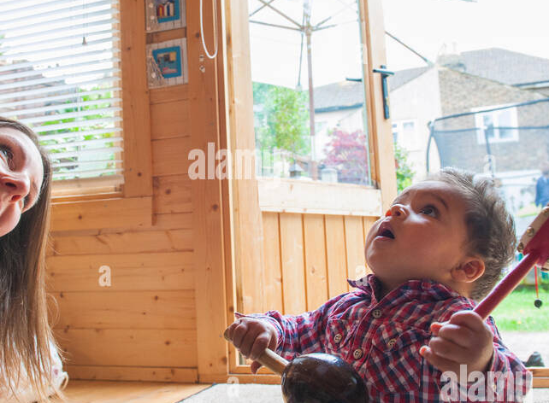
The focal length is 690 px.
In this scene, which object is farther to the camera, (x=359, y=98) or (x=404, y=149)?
(x=404, y=149)

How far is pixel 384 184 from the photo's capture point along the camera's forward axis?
3.23 metres

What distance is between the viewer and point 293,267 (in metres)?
2.92

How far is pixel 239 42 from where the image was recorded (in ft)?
9.27

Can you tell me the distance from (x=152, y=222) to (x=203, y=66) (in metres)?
0.66

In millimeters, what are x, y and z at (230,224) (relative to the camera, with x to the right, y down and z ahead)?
(-173, 91, 2676)

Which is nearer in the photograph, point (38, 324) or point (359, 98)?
point (38, 324)

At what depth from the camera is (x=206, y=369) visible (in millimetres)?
2688

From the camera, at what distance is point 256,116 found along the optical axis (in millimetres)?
2899

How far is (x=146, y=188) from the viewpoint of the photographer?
2.81 m

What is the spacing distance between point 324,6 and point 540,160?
3.98 metres

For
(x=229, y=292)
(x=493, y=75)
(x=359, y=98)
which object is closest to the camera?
(x=229, y=292)

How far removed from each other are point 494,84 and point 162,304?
325 inches

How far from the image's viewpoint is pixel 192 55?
2.78 meters

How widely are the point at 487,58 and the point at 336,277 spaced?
956 centimetres

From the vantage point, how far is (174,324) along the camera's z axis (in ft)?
9.08

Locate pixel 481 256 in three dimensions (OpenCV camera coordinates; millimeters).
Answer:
(325, 87, 1114)

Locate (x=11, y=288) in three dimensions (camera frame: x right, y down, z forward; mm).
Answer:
(-432, 142, 1109)

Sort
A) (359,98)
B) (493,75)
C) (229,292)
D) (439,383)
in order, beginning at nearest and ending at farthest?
(439,383), (229,292), (359,98), (493,75)

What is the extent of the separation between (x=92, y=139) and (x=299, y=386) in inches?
89.8

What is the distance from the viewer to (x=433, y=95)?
10.3m

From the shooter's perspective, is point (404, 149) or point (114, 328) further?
point (404, 149)

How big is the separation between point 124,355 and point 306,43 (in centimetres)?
158
